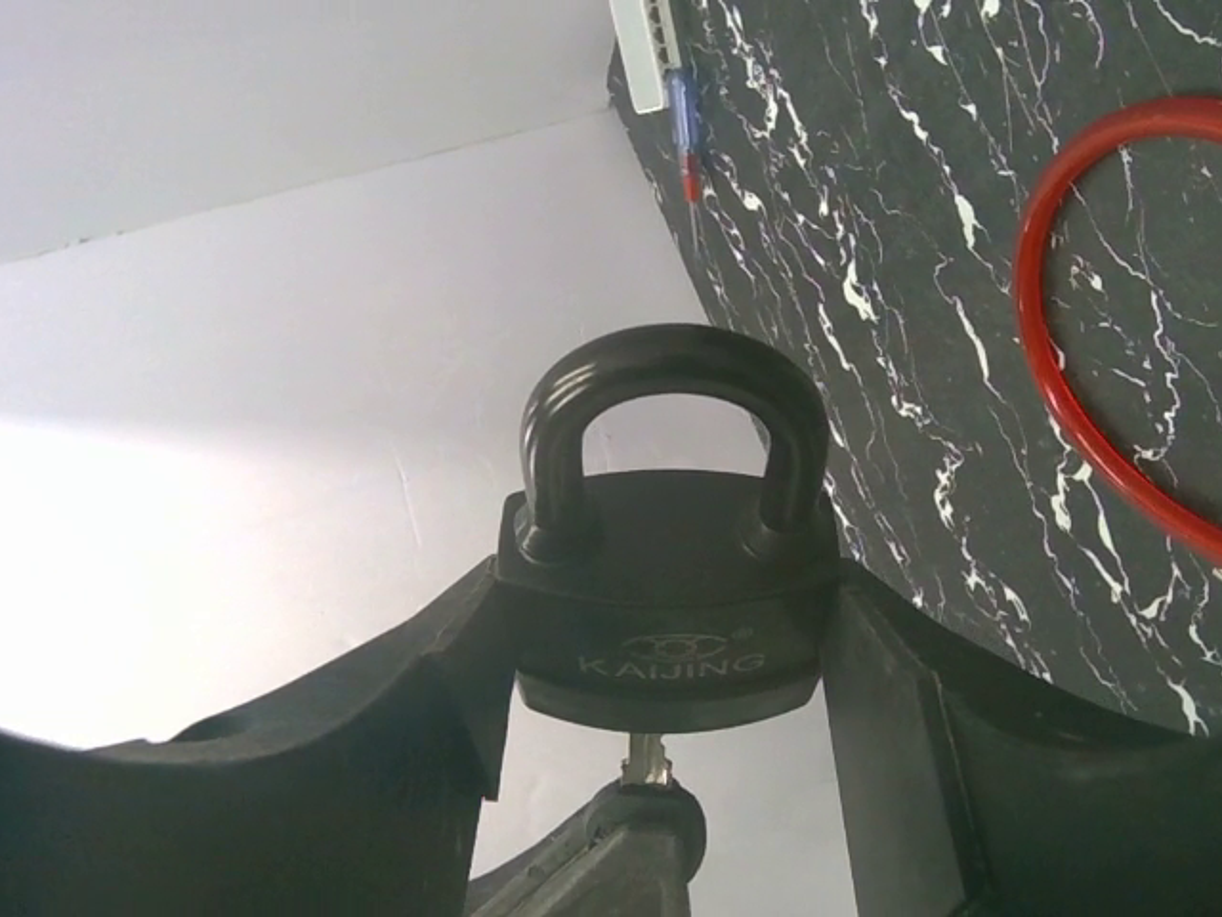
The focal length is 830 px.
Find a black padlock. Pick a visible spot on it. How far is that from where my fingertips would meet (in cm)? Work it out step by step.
Where the fingertips would meet: at (674, 573), depth: about 14.9 cm
Black padlock: at (669, 568), depth: about 13.0 cm
Forward = object depth - fingertip depth = 13.0 - 14.9 = -1.9 cm
Right of the fingertips: about -0.1 cm
Down from the fingertips: about -0.3 cm
Distance = sqrt(forward^2 + right^2 + down^2) = sqrt((-1.9)^2 + (-0.1)^2 + (-0.3)^2) = 1.9 cm
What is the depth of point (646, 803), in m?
0.173
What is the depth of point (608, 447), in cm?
82.8
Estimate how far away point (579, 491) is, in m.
0.129
